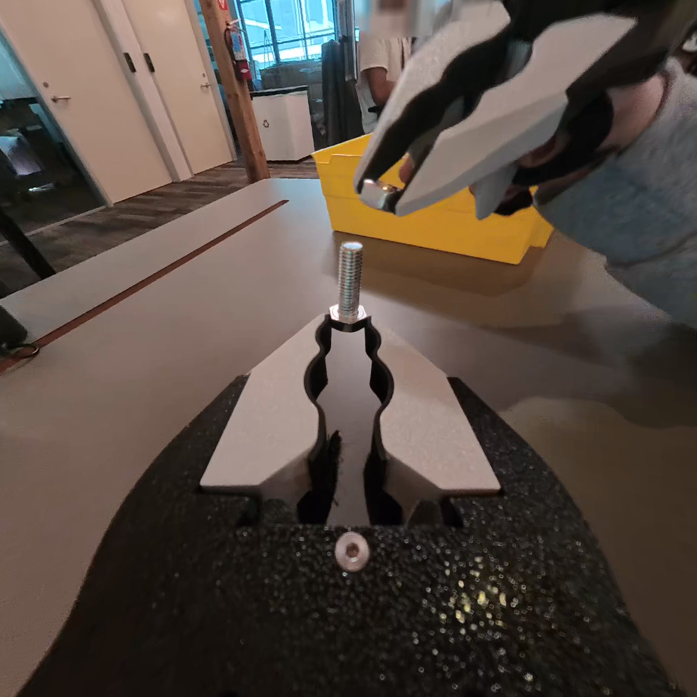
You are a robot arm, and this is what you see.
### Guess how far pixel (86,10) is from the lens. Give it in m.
approximately 2.743 m

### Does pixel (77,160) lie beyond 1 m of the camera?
yes

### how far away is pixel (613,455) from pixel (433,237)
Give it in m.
approximately 0.282 m

